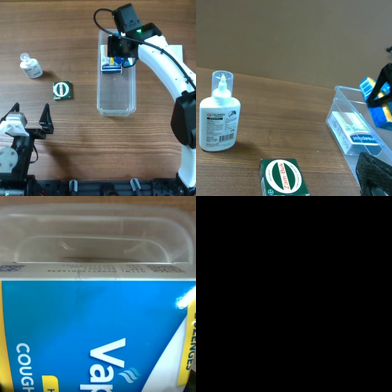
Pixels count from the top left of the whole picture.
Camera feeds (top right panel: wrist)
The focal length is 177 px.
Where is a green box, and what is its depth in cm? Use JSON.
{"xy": [284, 177], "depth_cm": 26.2}
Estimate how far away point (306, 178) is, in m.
0.301
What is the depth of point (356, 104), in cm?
45.6
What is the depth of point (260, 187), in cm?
27.0
